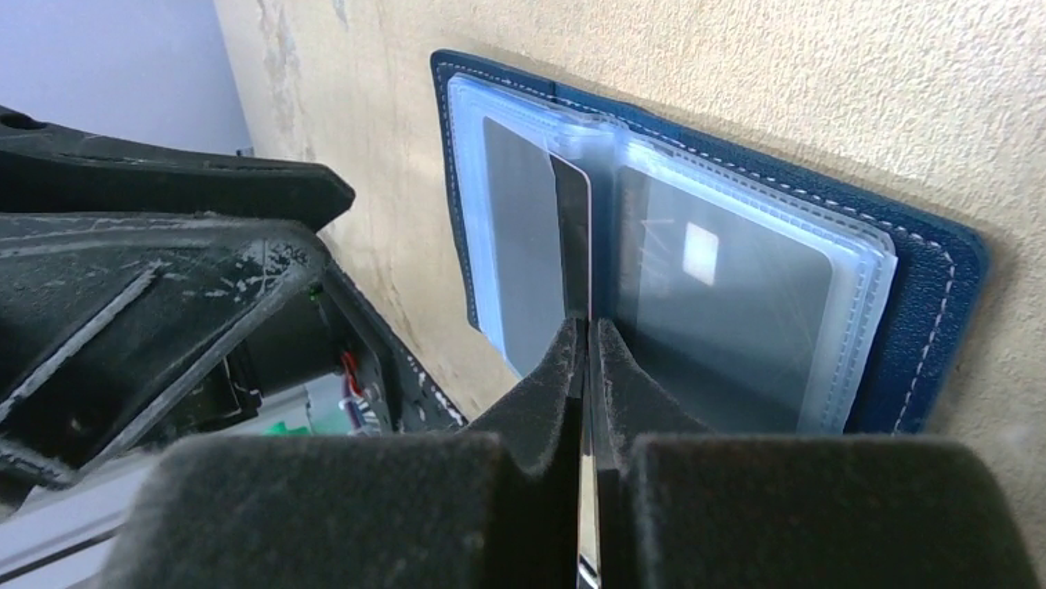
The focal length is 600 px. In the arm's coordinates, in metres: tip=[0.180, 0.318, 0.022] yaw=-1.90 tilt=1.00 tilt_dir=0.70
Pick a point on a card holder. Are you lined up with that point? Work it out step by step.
Card holder: at (909, 299)
Going straight down, the gripper lands at: (629, 312)
Error right in the image ≈ 0.070 m
Error up in the image ≈ 0.036 m
Image right, in the arm's axes = (cos(yaw), sin(yaw)) = (cos(-1.90), sin(-1.90)) = (-0.323, -0.946)
Image up, in the arm's axes = (-sin(yaw), cos(yaw)) = (0.946, -0.323)
Move = error right × image right + error up × image up = 0.070 × (-0.323, -0.946) + 0.036 × (0.946, -0.323) = (0.011, -0.078) m
Target = tip + move = (0.180, 0.318) + (0.011, -0.078) = (0.191, 0.240) m
Distance to move = √(0.011² + (-0.078)²) = 0.079 m
Lined up (within 0.02 m)? 0.079 ≥ 0.02, so no
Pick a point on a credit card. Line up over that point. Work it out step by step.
Credit card: at (572, 237)
Going straight down, the gripper lands at: (629, 312)
Error right in the image ≈ -0.008 m
Error up in the image ≈ 0.021 m
Image right, in the arm's axes = (cos(yaw), sin(yaw)) = (cos(-1.90), sin(-1.90)) = (-0.323, -0.946)
Image up, in the arm's axes = (-sin(yaw), cos(yaw)) = (0.946, -0.323)
Move = error right × image right + error up × image up = -0.008 × (-0.323, -0.946) + 0.021 × (0.946, -0.323) = (0.022, 0.001) m
Target = tip + move = (0.180, 0.318) + (0.022, 0.001) = (0.202, 0.319) m
Distance to move = √(0.022² + 0.001²) = 0.022 m
Lined up to begin with (within 0.02 m)? 0.022 ≥ 0.02, so no
